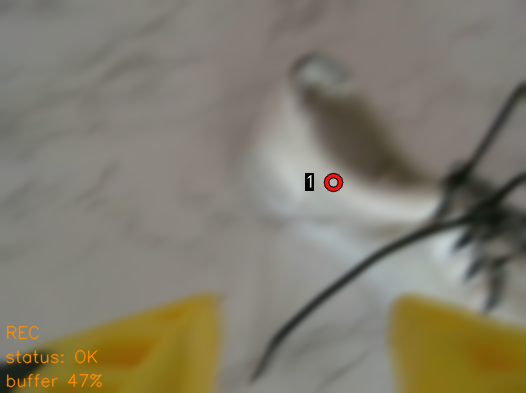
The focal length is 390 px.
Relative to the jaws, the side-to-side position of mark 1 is 13mm right.
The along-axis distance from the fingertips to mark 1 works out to 101mm.
